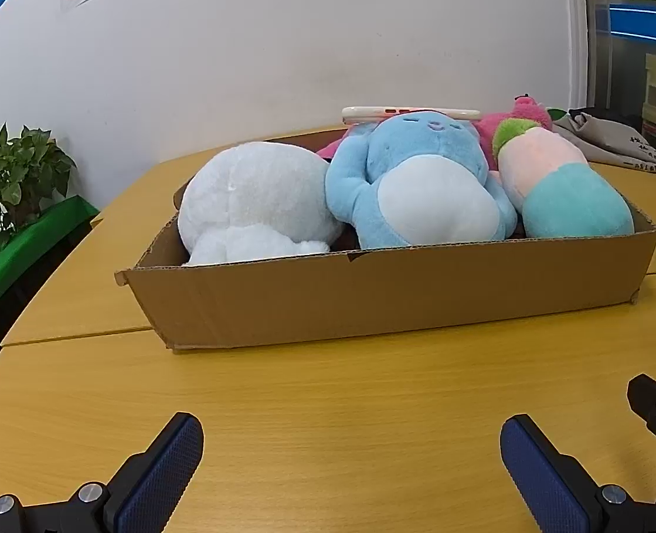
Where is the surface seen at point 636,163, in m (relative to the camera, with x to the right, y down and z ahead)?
(0.638, -0.245, 0.532)

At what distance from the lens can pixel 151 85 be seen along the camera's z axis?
861 mm

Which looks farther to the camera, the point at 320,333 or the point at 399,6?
the point at 399,6

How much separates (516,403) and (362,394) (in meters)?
0.107

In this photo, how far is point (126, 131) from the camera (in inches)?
36.65

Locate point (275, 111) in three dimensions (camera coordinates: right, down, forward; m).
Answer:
(-0.147, -0.431, 0.929)

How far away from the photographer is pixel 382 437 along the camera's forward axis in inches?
7.99

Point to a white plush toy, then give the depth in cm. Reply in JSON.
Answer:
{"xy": [252, 202], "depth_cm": 27.8}

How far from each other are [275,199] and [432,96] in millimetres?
816

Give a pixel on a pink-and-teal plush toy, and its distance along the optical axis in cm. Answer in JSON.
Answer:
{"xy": [561, 181], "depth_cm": 24.3}

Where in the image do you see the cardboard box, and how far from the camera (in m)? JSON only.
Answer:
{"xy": [391, 291], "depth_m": 0.243}

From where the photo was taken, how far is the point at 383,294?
0.803 ft

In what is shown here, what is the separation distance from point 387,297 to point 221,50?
906 mm

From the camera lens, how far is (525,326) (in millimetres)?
256

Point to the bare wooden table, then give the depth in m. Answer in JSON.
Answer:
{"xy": [357, 386], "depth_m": 0.239}

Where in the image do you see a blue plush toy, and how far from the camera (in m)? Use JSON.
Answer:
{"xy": [415, 181], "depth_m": 0.260}

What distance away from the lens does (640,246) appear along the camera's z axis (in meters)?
0.212

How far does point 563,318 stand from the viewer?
25.4 cm

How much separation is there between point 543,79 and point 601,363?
99.3 centimetres

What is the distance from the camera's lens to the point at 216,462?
0.203 m

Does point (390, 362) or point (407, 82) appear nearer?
point (390, 362)

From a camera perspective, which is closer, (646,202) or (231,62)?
(646,202)
